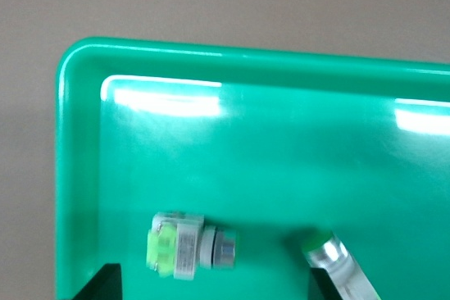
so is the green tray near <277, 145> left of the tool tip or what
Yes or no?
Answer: No.
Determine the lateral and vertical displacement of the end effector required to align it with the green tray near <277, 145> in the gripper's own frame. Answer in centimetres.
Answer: Right: 4.1 cm, then up: 7.0 cm.
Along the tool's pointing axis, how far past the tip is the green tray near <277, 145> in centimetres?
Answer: 7.5 cm.
